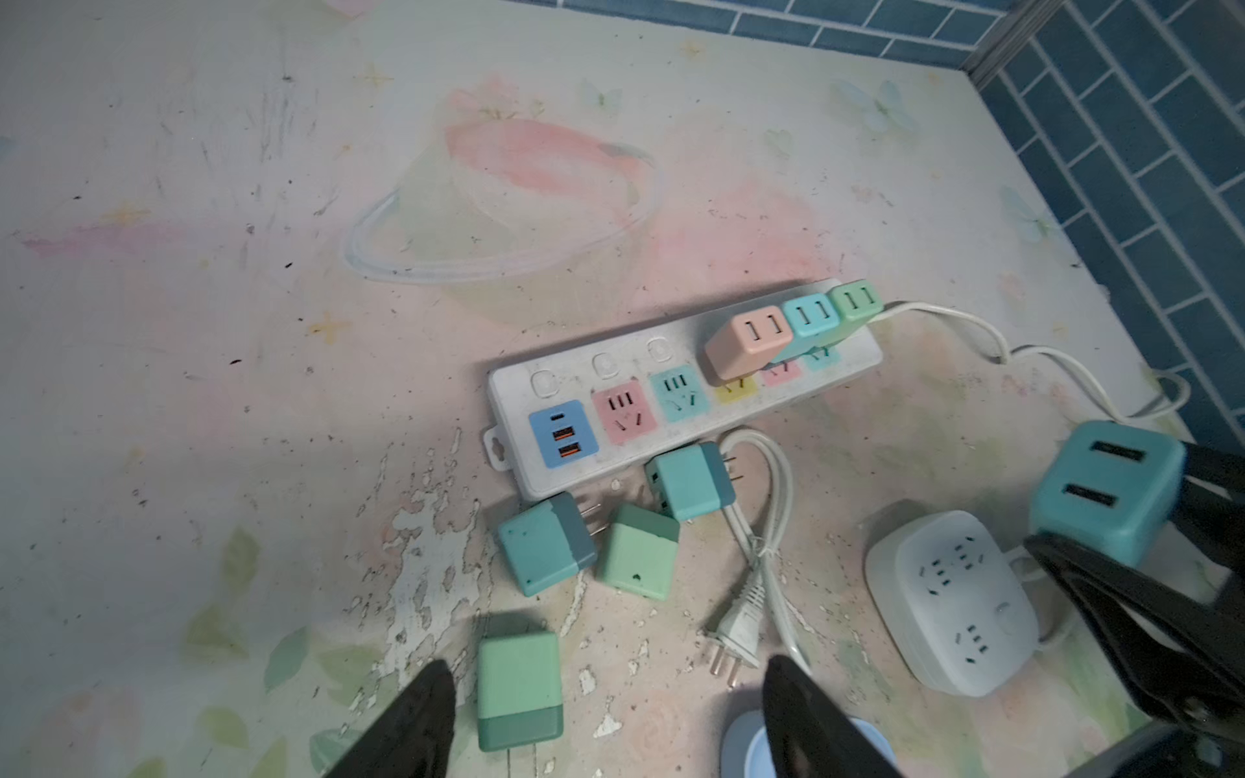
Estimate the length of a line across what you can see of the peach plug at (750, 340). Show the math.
Real size ≈ 5.3 cm
Edges: (709, 363), (786, 321)
Apparent size = √((786 − 709)² + (363 − 321)²) = 88 px
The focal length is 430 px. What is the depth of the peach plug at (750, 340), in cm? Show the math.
Depth = focal length × real size ÷ apparent size = 430 × 5.3 ÷ 88 = 25.9 cm
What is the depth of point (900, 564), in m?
0.294
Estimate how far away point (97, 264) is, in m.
0.263
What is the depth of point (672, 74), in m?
0.463
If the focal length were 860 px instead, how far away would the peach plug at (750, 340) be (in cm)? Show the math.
Depth = focal length × real size ÷ apparent size = 860 × 5.3 ÷ 88 = 51.8 cm
